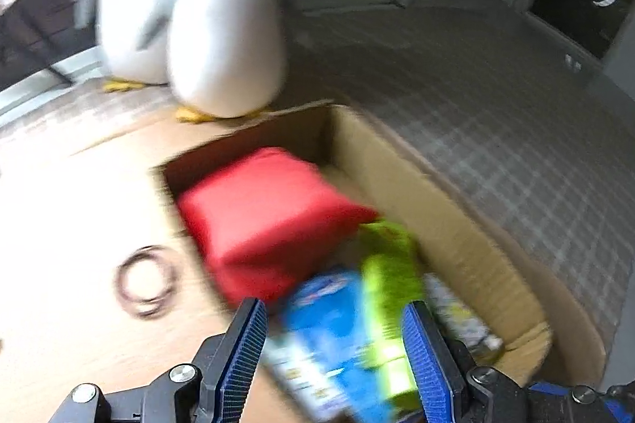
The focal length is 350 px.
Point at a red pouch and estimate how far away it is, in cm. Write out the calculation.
Position in the image: (264, 220)
Opposite edges: (205, 263), (325, 181)
Size in the image = √((325 - 205)² + (263 - 181)²) = 145 px
Actual size ≈ 9.1 cm
Distance = focal length × actual size / size in the image = 350 × 9.1 / 145 = 22.0 cm
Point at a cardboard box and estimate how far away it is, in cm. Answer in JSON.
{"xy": [355, 159], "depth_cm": 30.2}
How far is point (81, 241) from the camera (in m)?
0.238
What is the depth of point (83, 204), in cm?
25.9
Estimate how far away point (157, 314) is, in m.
0.219
